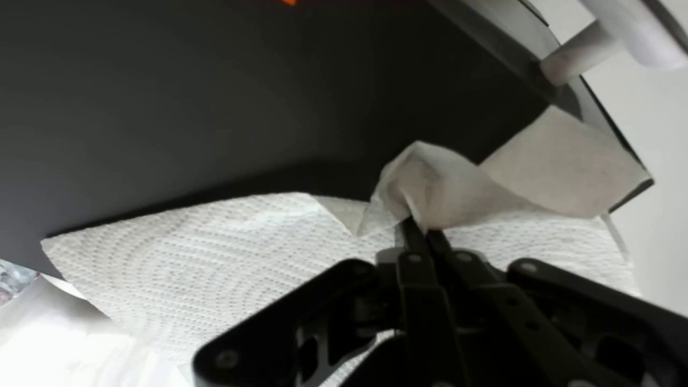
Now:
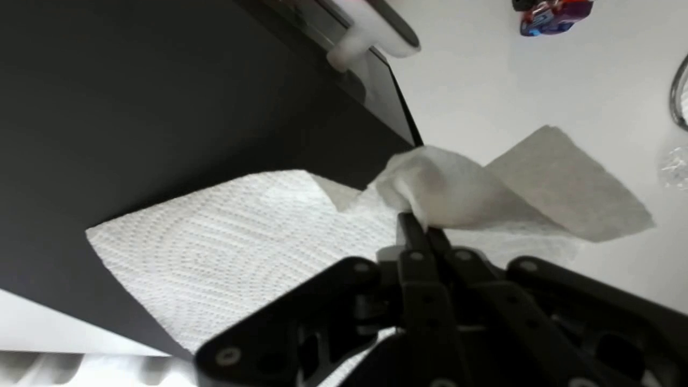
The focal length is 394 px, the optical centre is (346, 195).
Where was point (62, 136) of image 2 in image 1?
[221, 180]
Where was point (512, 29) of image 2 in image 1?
out of view
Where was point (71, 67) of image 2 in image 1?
[233, 110]
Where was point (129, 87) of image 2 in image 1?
[297, 127]
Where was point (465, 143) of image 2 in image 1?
[619, 106]
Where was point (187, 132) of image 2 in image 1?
[359, 172]
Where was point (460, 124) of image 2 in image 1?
[617, 83]
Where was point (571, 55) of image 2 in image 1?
out of view
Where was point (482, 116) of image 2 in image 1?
[648, 72]
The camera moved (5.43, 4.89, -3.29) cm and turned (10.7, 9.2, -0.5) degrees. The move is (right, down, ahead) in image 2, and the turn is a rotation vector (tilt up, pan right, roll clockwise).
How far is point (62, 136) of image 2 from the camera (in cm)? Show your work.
In image 1: (221, 180)
Lens distortion: small
Without the rotation = (221, 180) rotated by (-10.7, -9.2, 0.5) degrees = (145, 254)
Parallax in y = 254 - 136 = 118 px
Pixels from centre = 254 - 195 = 59 px
Depth = (focal length * move down - pixels from centre * move ahead) / parallax = (394 * 4.89 - 59 * (-3.29)) / 118 = (1926.66 - (-194.11)) / 118 = 2120.77 / 118 = 18.0 cm
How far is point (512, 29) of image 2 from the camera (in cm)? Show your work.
In image 1: out of view, so can't triangulate
Depth by eye ~ 37.7 cm
